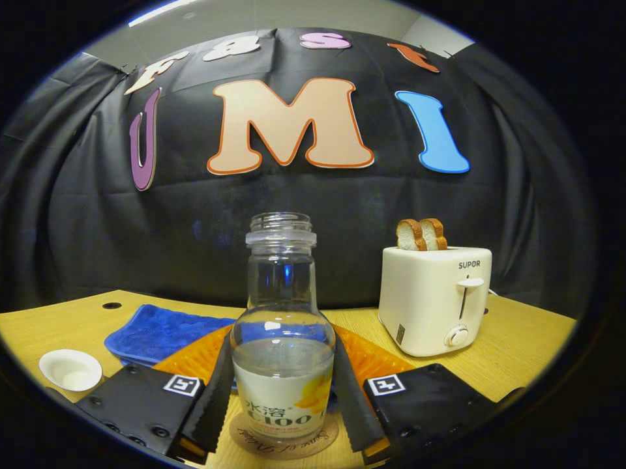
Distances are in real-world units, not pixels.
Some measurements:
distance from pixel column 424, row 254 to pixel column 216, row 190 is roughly 41.4 centimeters
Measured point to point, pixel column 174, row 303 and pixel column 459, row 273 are 61.5 centimeters apart.
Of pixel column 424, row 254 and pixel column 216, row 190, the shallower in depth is pixel column 424, row 254.
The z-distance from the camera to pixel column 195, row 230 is 42.1 centimeters.
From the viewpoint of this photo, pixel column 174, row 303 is 43.6 centimeters away.
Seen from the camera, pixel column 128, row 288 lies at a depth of 43.4 centimeters.
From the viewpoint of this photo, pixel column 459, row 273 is 20.1 centimeters away.
